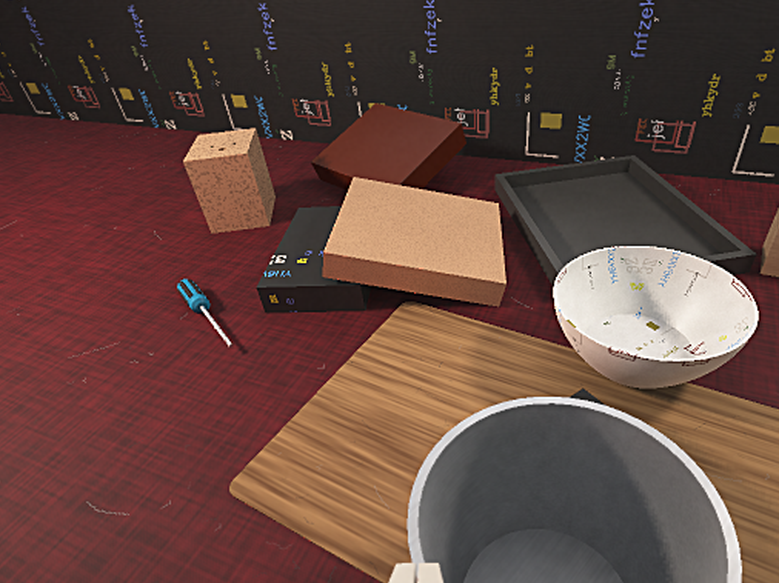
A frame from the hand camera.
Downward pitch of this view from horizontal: 35 deg
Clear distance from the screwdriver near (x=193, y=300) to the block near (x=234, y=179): 10.6 centimeters
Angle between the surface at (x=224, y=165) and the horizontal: 89 deg
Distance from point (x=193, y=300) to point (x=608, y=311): 33.1 centimeters
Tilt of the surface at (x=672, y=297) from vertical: 32 deg
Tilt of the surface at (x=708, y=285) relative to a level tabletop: 71 deg
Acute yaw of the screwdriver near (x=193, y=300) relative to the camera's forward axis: 30 deg
